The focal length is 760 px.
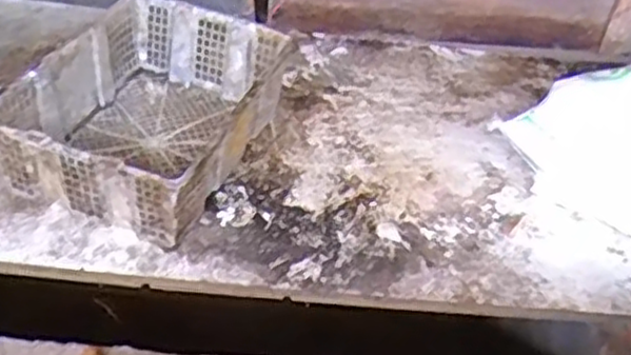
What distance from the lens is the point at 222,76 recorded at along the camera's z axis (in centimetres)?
152.1

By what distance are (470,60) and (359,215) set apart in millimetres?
607

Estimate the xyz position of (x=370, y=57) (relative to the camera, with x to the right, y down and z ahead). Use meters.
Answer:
(0.124, -0.272, 1.715)

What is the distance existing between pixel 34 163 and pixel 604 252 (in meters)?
0.948

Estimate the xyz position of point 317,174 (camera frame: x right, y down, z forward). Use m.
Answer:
(0.004, -0.006, 1.400)

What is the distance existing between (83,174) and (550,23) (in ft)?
3.943

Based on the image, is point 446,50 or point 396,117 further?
point 446,50

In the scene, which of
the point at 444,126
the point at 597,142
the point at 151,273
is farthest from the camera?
the point at 444,126

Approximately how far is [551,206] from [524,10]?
641 mm

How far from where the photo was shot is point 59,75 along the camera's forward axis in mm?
1336

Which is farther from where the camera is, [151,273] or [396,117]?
[396,117]

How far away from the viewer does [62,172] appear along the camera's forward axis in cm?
117.0

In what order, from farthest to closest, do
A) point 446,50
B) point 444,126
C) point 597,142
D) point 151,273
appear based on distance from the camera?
point 446,50
point 444,126
point 597,142
point 151,273

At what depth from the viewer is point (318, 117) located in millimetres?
1529

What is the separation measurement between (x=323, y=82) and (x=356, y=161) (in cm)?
26.6

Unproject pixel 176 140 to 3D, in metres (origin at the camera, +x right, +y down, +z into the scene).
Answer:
(-0.255, -0.068, 1.415)

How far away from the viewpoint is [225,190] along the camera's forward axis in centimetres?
134.0

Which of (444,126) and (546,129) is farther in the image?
(444,126)

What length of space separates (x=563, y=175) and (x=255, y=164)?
1.836ft

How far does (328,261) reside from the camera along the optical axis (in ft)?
4.038

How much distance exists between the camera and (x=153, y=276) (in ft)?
3.856

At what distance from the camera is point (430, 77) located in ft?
5.529

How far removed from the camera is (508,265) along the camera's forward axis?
1259 mm
